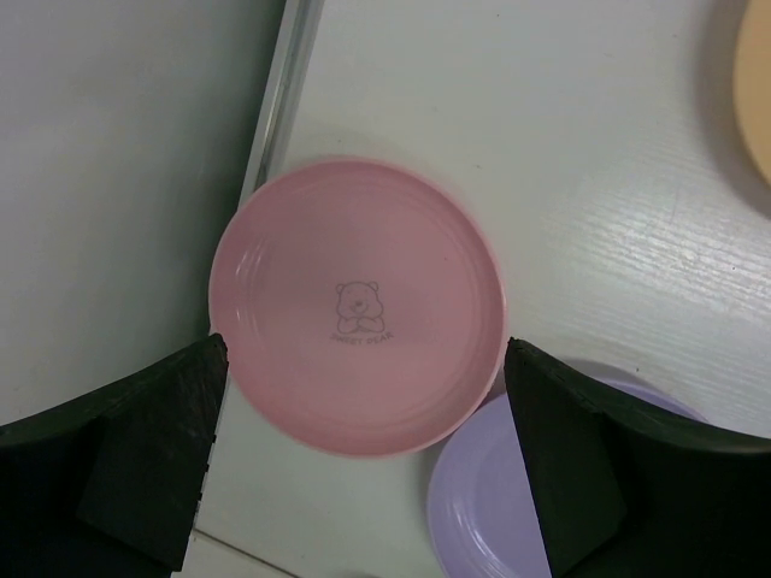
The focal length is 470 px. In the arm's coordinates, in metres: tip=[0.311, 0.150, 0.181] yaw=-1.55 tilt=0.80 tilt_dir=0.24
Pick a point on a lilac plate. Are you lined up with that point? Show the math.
Lilac plate: at (494, 506)
Going straight down, the gripper lands at: (434, 292)
Offset right in the picture ~ 0.041 m
Offset up in the picture ~ -0.148 m
Picture right, in the arm's axes = (cos(yaw), sin(yaw)) = (cos(-1.55), sin(-1.55)) = (0.021, -1.000)
Picture up, in the arm's axes = (-sin(yaw), cos(yaw)) = (1.000, 0.021)
Move = offset right * picture right + offset up * picture up = 0.041 * (0.021, -1.000) + (-0.148) * (1.000, 0.021) = (-0.147, -0.044) m
Target = tip + move = (0.311, 0.150) + (-0.147, -0.044) = (0.164, 0.106) m
Distance to move = sqrt((-0.147)**2 + (-0.044)**2) = 0.153 m
Lined up (within 0.02 m)? 0.153 >= 0.02, so no
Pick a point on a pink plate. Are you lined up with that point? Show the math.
Pink plate: at (359, 307)
Going straight down, the gripper lands at: (434, 292)
Offset right in the picture ~ -0.052 m
Offset up in the picture ~ -0.011 m
Picture right, in the arm's axes = (cos(yaw), sin(yaw)) = (cos(-1.55), sin(-1.55)) = (0.021, -1.000)
Picture up, in the arm's axes = (-sin(yaw), cos(yaw)) = (1.000, 0.021)
Move = offset right * picture right + offset up * picture up = -0.052 * (0.021, -1.000) + (-0.011) * (1.000, 0.021) = (-0.012, 0.052) m
Target = tip + move = (0.311, 0.150) + (-0.012, 0.052) = (0.299, 0.202) m
Distance to move = sqrt((-0.012)**2 + 0.052**2) = 0.053 m
Lined up (within 0.02 m)? 0.053 >= 0.02, so no
